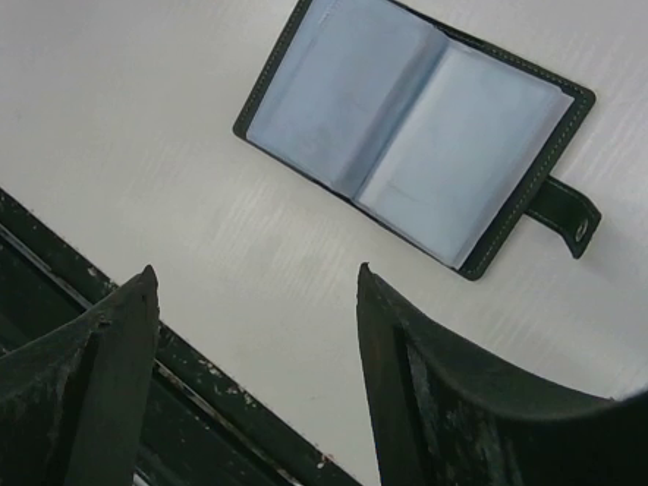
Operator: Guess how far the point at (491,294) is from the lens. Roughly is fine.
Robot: The point at (491,294) sits about 29 cm away.
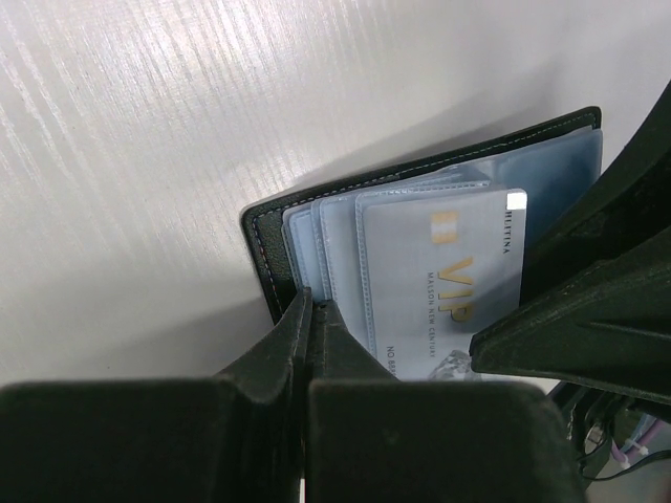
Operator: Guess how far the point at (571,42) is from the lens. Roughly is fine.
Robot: The point at (571,42) sits about 21 cm away.
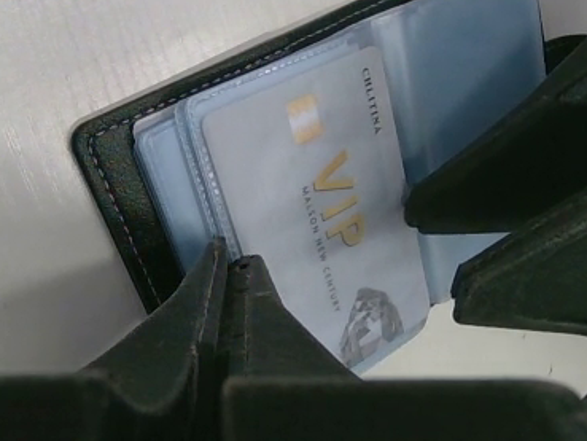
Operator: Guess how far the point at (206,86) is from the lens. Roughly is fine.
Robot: The point at (206,86) sits about 14 cm away.
